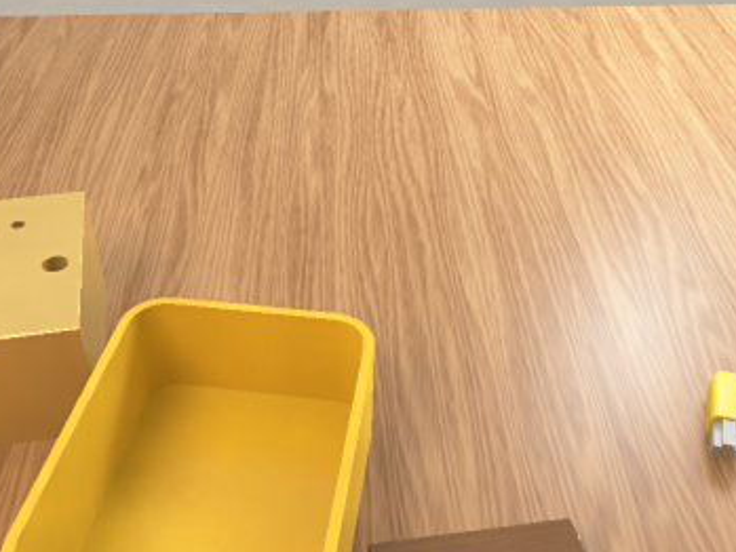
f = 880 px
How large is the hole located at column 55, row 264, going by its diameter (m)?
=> 0.012
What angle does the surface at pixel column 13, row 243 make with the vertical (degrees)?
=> 90
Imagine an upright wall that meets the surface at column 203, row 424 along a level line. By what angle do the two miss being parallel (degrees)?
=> 90
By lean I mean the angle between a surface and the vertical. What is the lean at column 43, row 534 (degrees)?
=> 0
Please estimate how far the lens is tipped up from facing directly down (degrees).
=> 53
